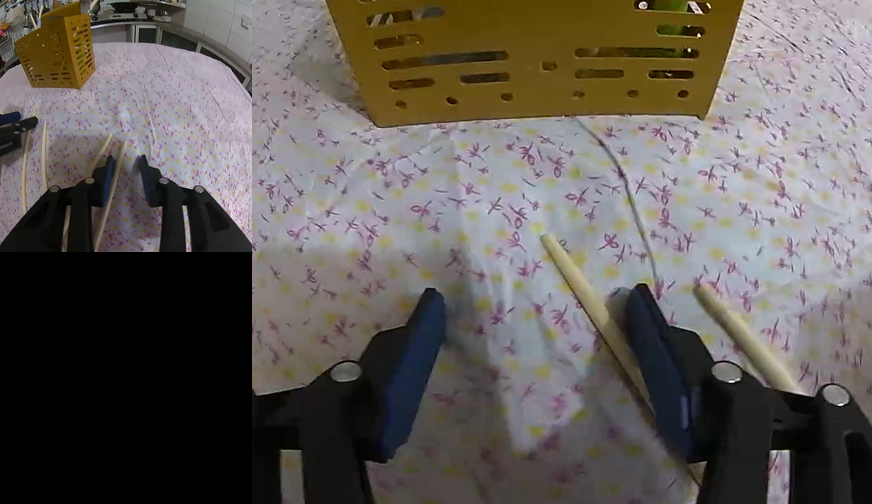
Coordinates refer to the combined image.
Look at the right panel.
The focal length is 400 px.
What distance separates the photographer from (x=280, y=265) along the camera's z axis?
0.120 meters

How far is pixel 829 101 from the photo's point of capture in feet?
0.554

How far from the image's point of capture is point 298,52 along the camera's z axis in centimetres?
17.1

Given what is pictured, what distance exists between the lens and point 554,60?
0.130 m

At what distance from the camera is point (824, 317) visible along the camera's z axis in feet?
0.395

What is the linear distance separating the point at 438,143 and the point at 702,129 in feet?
0.359

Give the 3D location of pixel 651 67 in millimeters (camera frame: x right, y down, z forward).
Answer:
(35, -68, 135)

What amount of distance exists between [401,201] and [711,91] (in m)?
0.131

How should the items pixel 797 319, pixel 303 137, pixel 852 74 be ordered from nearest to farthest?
pixel 797 319 → pixel 303 137 → pixel 852 74

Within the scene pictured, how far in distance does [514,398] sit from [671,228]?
0.250 ft

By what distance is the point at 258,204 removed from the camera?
5.09 inches

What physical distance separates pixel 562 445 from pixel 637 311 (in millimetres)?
44

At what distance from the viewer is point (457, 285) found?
123 mm

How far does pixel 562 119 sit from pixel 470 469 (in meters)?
0.130

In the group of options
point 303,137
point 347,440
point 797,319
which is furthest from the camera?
point 303,137

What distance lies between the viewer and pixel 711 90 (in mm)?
147

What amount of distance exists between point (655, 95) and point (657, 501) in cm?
14.5

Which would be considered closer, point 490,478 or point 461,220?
point 490,478

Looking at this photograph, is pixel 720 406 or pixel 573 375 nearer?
pixel 720 406

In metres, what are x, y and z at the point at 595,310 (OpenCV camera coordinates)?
(0.010, 0.018, 0.121)

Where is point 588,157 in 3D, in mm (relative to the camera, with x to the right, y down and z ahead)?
(10, -35, 146)

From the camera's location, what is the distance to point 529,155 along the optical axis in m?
0.145
